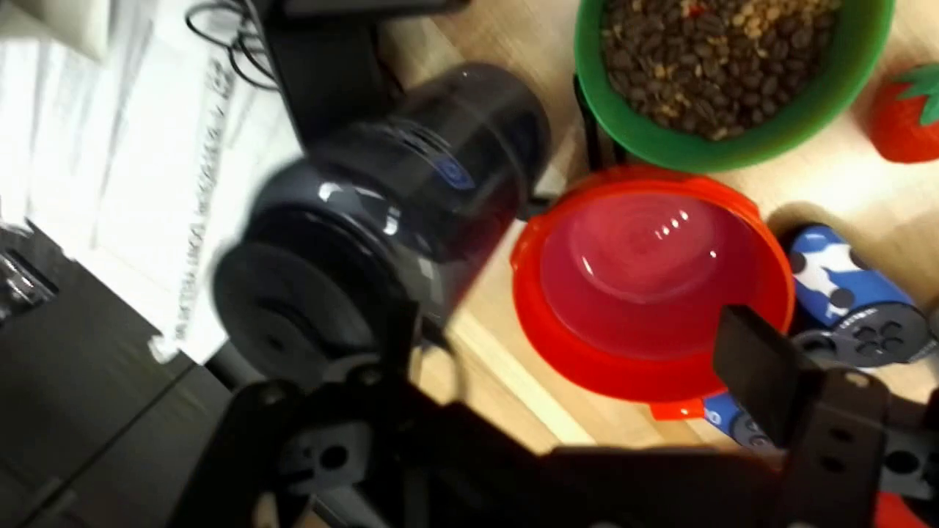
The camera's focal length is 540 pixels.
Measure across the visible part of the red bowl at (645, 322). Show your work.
True span ≈ 14.0 cm
Opposite edges: (559, 373), (740, 194)
Span in pixels = √((740 − 559)² + (373 − 194)²) = 255 px
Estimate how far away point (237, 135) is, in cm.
37.4
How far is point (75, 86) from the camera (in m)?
0.383
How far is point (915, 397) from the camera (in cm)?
34.3
